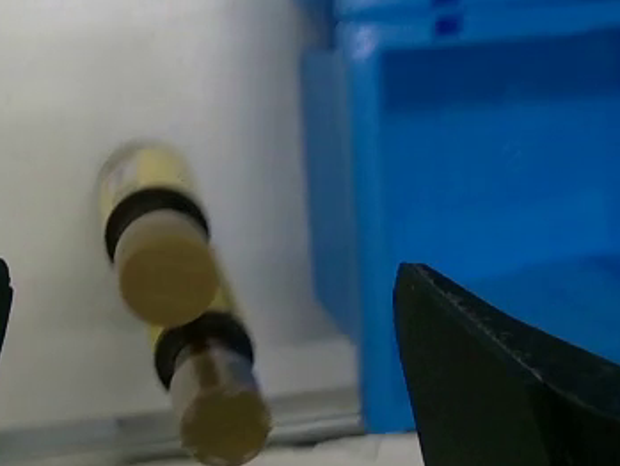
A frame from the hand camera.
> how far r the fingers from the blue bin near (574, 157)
From the fingertips, the distance to the blue bin near (574, 157) comes to 11.9 in.
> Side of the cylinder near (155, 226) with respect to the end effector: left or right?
The cylinder near (155, 226) is positioned to the gripper's left.
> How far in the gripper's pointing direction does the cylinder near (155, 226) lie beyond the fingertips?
Along where the gripper points, the separation between its tips and the cylinder near (155, 226) is 1.8 in.
